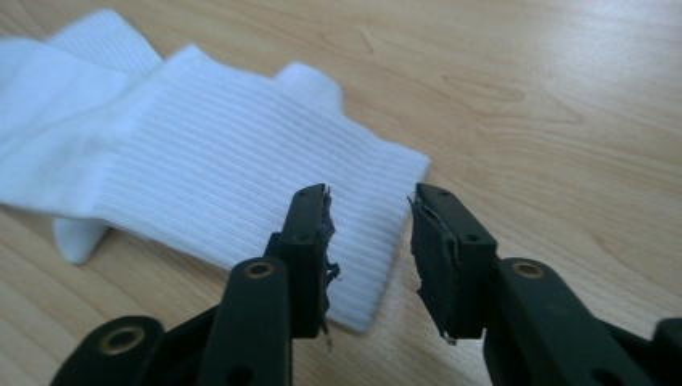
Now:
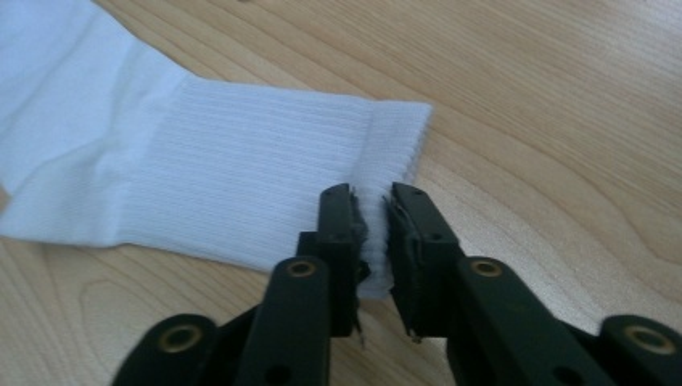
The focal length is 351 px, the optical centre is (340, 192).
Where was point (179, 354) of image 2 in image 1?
on the gripper
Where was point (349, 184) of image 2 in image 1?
moved
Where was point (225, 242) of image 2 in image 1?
moved
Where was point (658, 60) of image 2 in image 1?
hidden
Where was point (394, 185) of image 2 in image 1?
on the gripper
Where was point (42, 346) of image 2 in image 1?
out of view
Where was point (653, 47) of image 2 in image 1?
hidden
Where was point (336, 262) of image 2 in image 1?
on the gripper
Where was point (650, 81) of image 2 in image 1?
hidden
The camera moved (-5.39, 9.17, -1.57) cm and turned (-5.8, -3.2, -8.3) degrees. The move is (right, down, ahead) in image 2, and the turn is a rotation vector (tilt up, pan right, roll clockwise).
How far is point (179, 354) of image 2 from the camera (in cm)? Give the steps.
Match in image 1: it moves with the camera, so can't triangulate
Depth ≈ 5.1 cm
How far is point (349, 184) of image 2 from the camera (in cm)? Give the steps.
Match in image 1: it moved, so can't triangulate
Depth ≈ 9.9 cm
